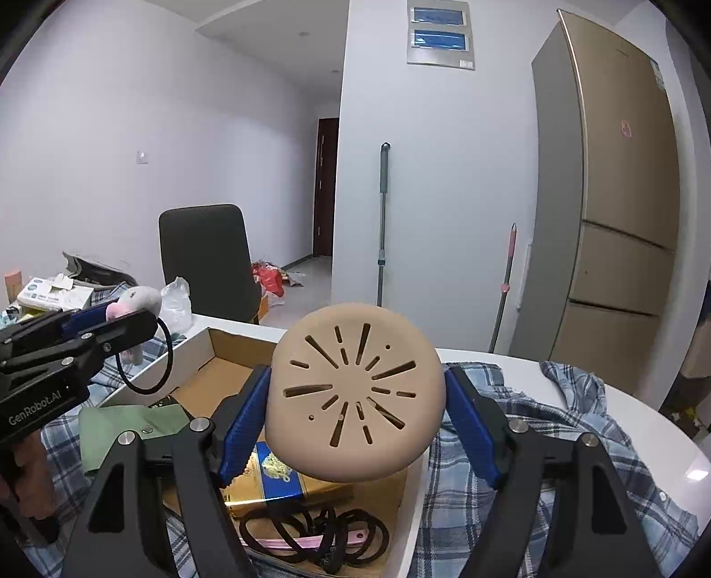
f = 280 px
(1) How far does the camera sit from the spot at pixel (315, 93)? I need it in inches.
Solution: 125.7
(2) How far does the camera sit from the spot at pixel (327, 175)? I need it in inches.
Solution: 153.2
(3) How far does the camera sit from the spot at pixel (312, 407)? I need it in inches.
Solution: 3.8
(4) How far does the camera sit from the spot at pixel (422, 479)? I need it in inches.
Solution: 5.1
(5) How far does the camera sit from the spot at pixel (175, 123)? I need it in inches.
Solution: 55.5
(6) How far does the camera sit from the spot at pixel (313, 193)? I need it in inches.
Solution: 158.1
